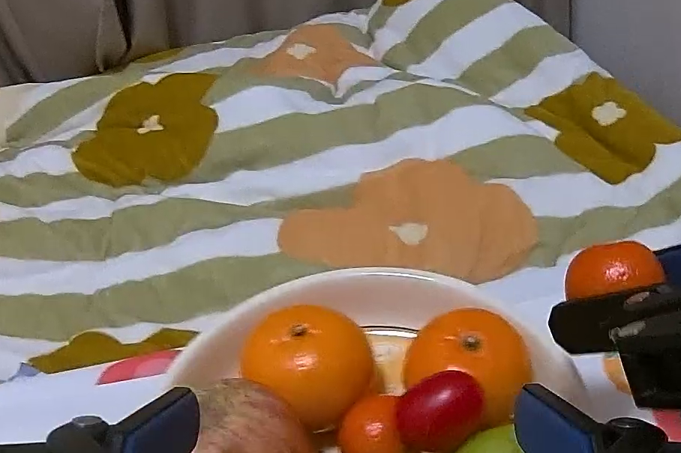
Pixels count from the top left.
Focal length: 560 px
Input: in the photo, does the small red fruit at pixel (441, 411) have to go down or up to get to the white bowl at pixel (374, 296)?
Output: up
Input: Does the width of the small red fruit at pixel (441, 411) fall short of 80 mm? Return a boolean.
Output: true
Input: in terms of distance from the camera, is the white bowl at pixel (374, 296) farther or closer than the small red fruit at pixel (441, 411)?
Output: farther
